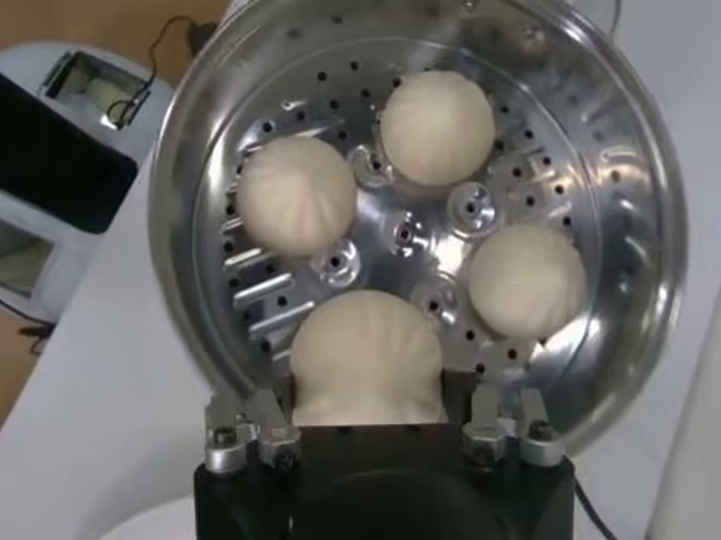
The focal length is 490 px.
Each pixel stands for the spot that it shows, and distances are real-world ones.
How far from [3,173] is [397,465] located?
909 mm

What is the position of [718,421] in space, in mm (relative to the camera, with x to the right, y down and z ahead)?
(368, 156, 492)

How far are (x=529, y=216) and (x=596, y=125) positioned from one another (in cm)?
7.1

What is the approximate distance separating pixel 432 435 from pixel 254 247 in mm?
200

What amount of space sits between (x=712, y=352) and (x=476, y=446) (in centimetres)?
49.2

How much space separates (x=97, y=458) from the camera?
1.397ft

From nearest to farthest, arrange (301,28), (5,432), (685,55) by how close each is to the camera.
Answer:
1. (301,28)
2. (5,432)
3. (685,55)

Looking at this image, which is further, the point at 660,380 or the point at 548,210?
the point at 660,380

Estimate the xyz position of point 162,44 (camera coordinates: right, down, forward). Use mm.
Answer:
(-517, -586, 1257)

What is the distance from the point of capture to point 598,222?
326 mm

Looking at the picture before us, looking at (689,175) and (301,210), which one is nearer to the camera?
(301,210)

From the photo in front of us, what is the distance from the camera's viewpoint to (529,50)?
12.71 inches

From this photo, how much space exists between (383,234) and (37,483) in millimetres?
379

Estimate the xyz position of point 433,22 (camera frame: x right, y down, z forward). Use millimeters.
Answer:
(51, -171, 337)

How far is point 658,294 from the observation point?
26.8 cm

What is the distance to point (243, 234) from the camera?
322 mm

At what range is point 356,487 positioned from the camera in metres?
0.130

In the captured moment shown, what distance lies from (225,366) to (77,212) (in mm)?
813

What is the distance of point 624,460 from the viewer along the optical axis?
47.6 centimetres

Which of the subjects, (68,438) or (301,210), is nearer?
(301,210)

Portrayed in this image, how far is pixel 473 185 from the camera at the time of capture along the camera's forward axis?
13.20 inches

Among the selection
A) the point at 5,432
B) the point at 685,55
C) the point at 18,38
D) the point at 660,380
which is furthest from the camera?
the point at 18,38

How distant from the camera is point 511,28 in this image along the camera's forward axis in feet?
1.038
